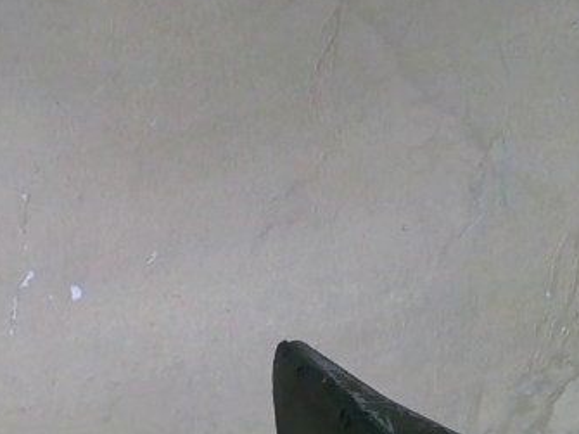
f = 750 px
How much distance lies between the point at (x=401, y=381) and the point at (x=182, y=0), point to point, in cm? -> 20.5
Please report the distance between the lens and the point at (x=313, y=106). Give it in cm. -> 34.0
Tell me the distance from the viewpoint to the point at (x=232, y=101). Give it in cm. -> 32.9
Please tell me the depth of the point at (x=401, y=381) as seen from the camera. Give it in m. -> 0.374
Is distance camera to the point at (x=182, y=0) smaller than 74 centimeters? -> Yes.
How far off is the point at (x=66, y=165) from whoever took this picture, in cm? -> 31.1
